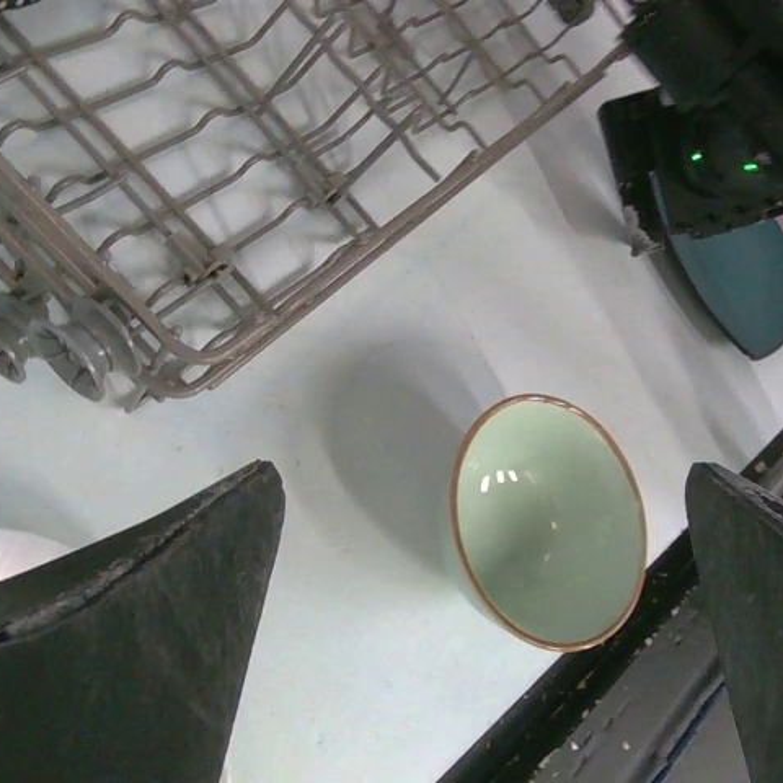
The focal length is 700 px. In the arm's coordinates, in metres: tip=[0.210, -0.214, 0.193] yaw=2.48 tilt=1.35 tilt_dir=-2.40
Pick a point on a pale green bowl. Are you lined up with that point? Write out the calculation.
Pale green bowl: pixel (548, 529)
Spot straight below the gripper: (217, 585)
Error right in the image ≈ 0.160 m
Error up in the image ≈ 0.039 m
Image right, in the arm's axes = (cos(yaw), sin(yaw)) = (cos(2.48), sin(2.48)) = (-0.789, 0.614)
Image up, in the arm's axes = (-sin(yaw), cos(yaw)) = (-0.614, -0.789)
Move = error right × image right + error up × image up = 0.160 × (-0.789, 0.614) + 0.039 × (-0.614, -0.789) = (-0.150, 0.067) m
Goal = tip + move = (0.210, -0.214) + (-0.150, 0.067) = (0.060, -0.147) m
Length of the move = √((-0.150)² + 0.067²) = 0.164 m
Lined up (within 0.02 m)? 0.164 ≥ 0.02, so no
